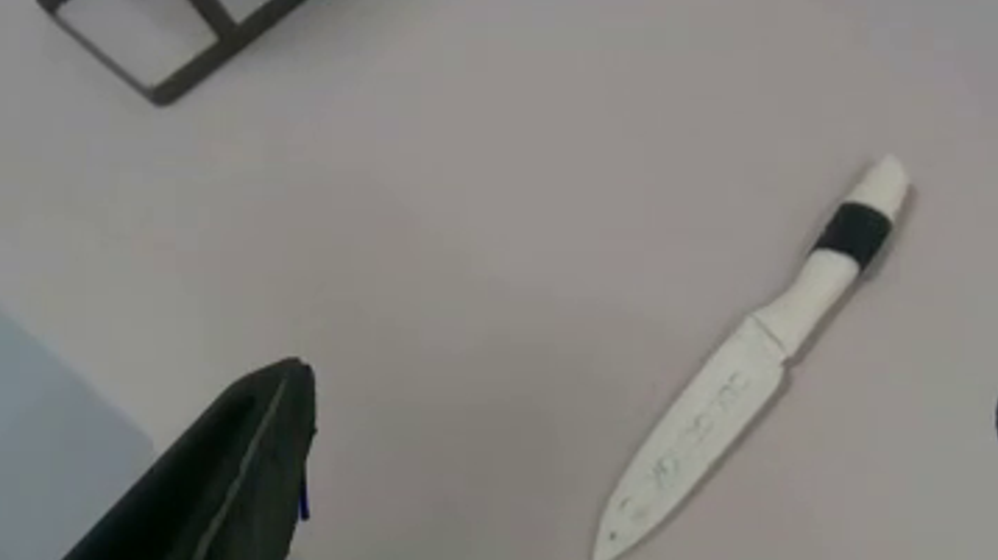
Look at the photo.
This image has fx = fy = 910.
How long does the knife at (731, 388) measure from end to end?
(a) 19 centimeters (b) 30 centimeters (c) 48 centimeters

(a)

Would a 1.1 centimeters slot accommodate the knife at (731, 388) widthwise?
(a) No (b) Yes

(a)

